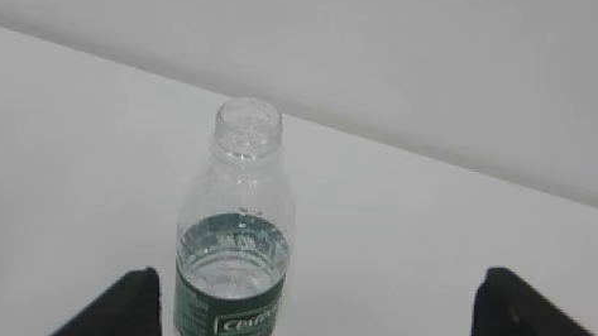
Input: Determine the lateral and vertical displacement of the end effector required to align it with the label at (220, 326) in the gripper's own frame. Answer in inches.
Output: 1.8 inches left and 5.5 inches down
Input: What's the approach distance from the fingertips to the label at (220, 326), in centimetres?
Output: 16.3 centimetres
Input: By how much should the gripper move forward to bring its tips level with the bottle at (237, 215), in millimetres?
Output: 161 millimetres
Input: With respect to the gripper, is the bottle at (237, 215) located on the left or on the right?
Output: left
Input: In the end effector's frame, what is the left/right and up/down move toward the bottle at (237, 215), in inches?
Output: 1.3 inches left and 2.9 inches down
